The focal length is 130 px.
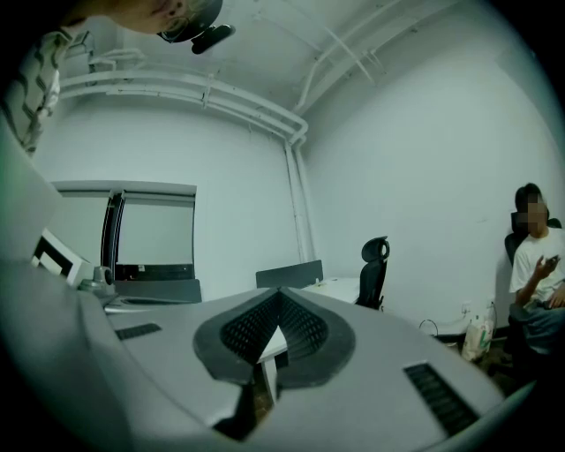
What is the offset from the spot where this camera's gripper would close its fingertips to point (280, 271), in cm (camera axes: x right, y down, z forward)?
(0.0, 37.9, 107.1)

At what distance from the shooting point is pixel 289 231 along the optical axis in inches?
60.66

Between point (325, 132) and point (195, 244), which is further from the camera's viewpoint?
point (325, 132)

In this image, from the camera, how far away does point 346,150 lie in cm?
145.9

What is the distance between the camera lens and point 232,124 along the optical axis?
4.821 feet

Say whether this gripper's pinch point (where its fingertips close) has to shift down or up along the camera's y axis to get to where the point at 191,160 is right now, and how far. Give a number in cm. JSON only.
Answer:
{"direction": "up", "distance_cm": 67.4}

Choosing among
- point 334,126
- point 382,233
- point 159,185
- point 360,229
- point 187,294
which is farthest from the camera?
point 334,126

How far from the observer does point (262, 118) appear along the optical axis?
4.736 ft

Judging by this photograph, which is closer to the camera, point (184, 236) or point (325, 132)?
point (184, 236)

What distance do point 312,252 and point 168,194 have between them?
1.684 meters

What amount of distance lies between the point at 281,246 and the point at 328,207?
0.797 meters

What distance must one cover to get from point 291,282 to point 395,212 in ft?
3.974

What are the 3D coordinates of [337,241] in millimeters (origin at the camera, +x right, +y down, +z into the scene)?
(680, 210, 1533)

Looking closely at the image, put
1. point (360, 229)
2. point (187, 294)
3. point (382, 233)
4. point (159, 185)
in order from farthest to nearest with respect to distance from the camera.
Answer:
point (360, 229)
point (382, 233)
point (159, 185)
point (187, 294)

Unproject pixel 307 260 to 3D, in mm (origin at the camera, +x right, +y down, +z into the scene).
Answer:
(297, 412, 1451)

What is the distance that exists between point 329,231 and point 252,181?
1.100 metres

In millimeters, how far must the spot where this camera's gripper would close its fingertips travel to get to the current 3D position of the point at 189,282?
1013

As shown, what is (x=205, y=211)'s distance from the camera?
1068 mm

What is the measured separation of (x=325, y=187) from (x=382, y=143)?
86.8 cm

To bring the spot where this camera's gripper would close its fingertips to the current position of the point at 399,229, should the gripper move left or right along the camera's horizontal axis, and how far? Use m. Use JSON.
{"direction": "right", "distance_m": 1.114}

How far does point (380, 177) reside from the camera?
1.161m

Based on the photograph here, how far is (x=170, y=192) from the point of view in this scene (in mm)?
1033

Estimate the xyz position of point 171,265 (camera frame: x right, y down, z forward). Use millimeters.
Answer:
(-943, 357, 941)

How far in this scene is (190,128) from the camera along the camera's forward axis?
3.719ft

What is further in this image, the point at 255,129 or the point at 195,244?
the point at 255,129

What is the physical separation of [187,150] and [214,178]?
1.393 ft

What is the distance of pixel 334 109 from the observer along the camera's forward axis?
1.557 metres
